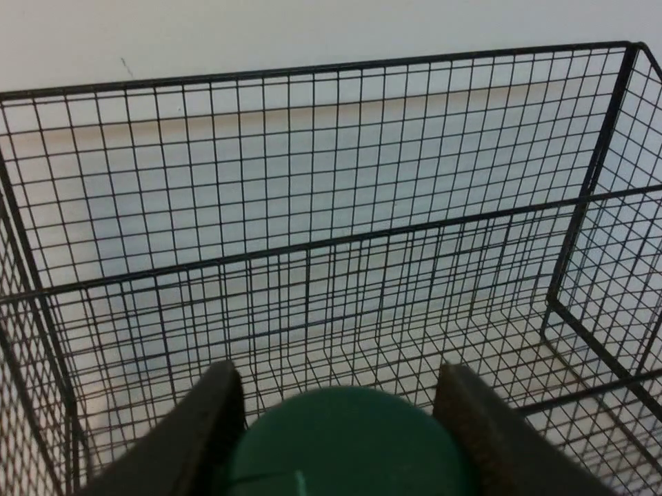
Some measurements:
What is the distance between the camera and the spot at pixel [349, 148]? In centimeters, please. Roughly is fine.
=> about 40 cm
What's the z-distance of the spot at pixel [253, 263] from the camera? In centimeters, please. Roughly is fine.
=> about 42 cm
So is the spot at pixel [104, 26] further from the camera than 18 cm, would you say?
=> yes
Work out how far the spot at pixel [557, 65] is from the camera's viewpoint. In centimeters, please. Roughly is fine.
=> about 42 cm
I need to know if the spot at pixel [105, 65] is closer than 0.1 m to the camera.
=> no
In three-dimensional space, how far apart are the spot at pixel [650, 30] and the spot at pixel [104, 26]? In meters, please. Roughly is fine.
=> about 0.35 m
